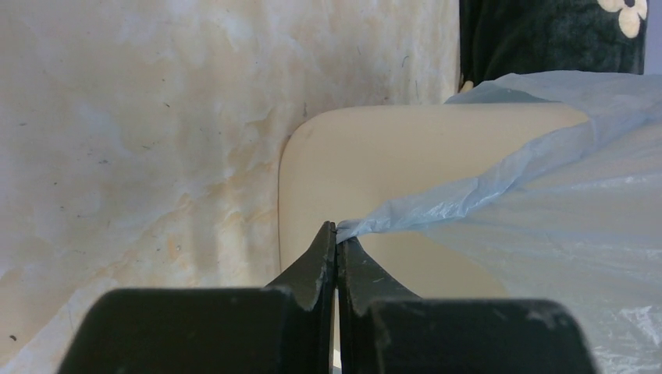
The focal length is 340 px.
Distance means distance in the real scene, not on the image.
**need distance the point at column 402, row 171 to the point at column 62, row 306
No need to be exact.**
16cm.

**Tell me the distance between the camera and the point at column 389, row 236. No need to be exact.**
18cm.

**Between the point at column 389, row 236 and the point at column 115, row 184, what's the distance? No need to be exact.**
13cm.

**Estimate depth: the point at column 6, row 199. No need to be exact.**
12cm.

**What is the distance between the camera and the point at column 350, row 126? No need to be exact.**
21cm.

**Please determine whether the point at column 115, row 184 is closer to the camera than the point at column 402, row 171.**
Yes.

